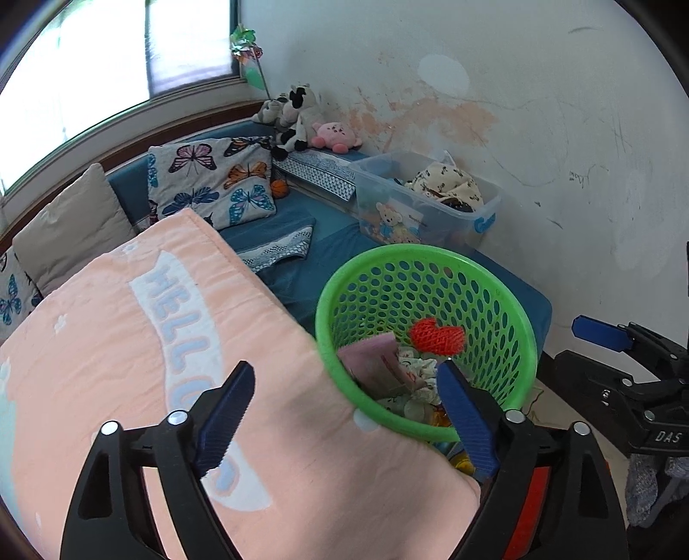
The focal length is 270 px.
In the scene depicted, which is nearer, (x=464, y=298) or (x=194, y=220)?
(x=464, y=298)

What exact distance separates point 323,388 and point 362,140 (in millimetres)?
1108

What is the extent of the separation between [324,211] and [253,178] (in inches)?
14.31

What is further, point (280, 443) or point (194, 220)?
point (194, 220)

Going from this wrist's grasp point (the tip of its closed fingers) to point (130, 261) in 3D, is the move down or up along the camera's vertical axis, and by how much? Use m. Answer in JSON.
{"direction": "up", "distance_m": 0.092}

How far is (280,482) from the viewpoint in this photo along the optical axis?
0.168 m

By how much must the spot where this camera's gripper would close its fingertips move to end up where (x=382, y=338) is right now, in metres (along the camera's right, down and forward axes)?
(0.036, 0.007, 0.108)

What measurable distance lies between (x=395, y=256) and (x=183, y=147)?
3.469 feet

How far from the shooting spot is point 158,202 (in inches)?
34.39

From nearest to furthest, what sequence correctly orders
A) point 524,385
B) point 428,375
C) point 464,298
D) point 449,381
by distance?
point 449,381 < point 524,385 < point 428,375 < point 464,298

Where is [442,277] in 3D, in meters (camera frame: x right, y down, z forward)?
(0.149, -0.023, 0.382)

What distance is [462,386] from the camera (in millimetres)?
90

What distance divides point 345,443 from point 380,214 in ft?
2.345

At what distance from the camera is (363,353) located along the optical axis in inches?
9.60

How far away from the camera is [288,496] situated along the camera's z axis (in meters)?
0.160

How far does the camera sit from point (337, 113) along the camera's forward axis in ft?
3.398

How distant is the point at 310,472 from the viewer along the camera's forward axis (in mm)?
176

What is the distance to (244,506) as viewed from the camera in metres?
0.150

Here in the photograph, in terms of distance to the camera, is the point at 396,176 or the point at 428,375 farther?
the point at 396,176

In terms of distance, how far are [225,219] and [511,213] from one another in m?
1.043

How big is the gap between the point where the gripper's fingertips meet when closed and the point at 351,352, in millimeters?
120

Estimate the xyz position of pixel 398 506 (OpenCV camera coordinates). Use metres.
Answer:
(0.043, 0.167, 0.154)

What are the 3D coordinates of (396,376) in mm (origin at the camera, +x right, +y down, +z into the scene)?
(54, 84, 255)

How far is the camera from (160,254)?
0.371 metres

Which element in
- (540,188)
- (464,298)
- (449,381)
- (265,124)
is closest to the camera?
(449,381)

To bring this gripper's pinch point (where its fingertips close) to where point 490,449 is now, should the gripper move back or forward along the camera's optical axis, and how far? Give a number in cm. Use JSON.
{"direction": "back", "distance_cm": 7.1}

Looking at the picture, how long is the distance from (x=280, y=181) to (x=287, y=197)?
96 mm
